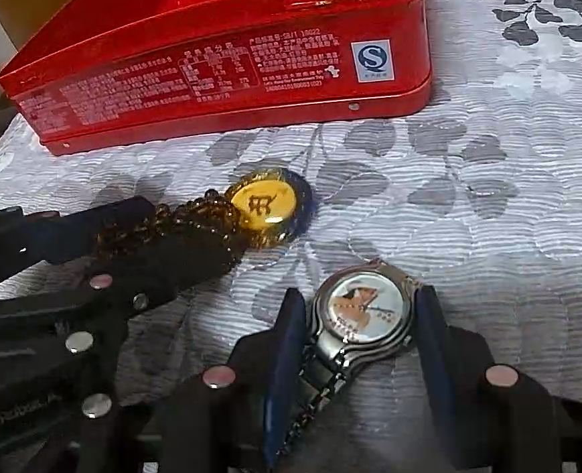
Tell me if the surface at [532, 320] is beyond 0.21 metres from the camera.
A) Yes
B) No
B
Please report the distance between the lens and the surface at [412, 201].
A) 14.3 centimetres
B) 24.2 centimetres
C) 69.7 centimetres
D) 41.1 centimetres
A
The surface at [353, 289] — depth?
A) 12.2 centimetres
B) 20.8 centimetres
A
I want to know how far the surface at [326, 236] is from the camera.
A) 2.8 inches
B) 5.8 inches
B
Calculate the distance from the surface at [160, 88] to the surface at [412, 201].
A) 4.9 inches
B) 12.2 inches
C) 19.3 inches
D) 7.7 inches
A
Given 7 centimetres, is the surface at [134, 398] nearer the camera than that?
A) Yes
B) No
B
